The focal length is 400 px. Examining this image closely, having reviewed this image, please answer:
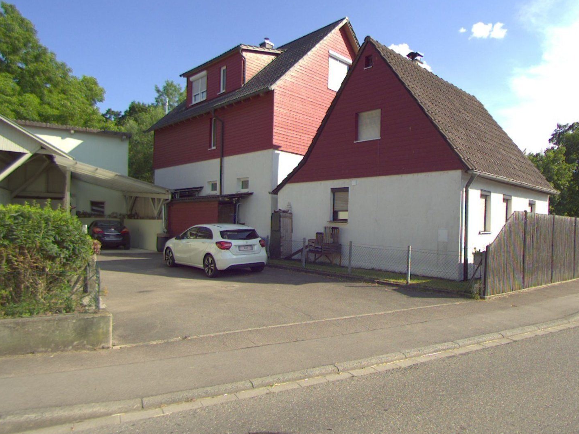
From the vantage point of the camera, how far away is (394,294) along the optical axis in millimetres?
9260

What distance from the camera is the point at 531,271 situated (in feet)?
31.7

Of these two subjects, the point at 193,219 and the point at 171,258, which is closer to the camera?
the point at 171,258

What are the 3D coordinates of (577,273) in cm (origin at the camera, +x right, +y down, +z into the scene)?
(909, 172, 1201)

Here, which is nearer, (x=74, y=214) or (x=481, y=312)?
(x=481, y=312)

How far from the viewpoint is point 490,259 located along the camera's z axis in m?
8.37

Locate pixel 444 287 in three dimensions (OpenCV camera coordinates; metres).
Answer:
(3.80, 1.66, 9.55)

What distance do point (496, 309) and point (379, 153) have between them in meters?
5.63

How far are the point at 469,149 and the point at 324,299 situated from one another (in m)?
6.29

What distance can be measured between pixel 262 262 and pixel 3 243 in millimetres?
7691

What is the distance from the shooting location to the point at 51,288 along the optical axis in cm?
507

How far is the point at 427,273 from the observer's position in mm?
10611

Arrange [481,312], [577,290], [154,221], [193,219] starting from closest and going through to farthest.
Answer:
[481,312], [577,290], [193,219], [154,221]

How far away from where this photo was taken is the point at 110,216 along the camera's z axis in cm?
2319

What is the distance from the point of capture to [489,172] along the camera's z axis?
11036mm

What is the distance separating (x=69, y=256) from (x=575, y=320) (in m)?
8.28

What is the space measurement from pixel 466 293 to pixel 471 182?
10.1ft

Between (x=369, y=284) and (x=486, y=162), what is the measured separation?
17.1 ft

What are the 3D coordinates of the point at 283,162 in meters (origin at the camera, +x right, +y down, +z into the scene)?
(-0.22, -2.11, 16.44)

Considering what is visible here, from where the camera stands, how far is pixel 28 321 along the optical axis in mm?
5044

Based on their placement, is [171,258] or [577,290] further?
[171,258]

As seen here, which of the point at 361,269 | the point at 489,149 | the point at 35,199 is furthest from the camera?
the point at 35,199

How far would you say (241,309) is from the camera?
7.98 meters
